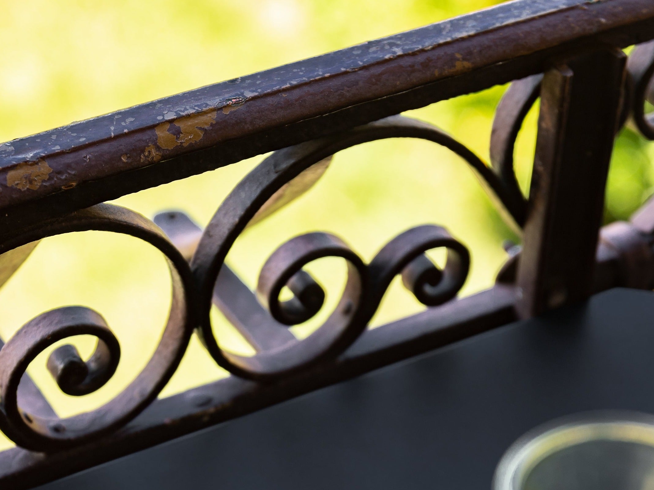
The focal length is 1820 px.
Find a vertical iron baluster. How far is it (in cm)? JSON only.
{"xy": [568, 179], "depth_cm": 91.5}
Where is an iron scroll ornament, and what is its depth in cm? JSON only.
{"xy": [324, 244], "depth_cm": 87.2}
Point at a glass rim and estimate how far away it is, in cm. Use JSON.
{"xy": [617, 432], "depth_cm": 57.4}
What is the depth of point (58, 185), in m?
0.761
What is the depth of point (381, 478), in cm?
85.4
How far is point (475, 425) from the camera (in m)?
0.887
